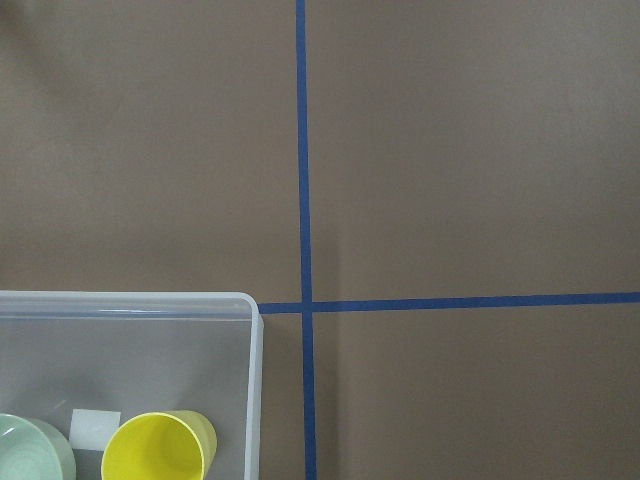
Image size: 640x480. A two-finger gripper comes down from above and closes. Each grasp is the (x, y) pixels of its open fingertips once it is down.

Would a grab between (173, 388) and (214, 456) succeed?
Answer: Yes

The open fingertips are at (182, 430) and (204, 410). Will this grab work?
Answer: Yes

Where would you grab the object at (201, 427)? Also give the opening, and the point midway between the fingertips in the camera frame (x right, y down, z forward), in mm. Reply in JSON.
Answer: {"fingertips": [[182, 435], [211, 410]], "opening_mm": 30, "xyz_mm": [-101, 147, 379]}

